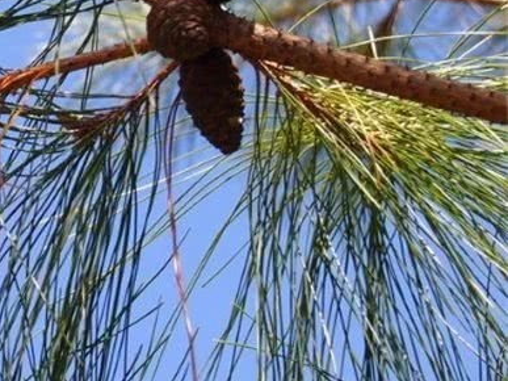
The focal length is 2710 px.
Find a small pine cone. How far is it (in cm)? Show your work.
Position in the image: (214, 97)
Endpoints: (204, 54), (230, 154)
Size in pixels = √((230 - 204)² + (154 - 54)²) = 103 px
Real size ≈ 5.0 cm
Depth = focal length × real size / size in pixels = 2710 × 5.0 / 103 = 131.6 cm
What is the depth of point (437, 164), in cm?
137.8
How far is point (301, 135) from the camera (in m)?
1.391
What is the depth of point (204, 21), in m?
1.310
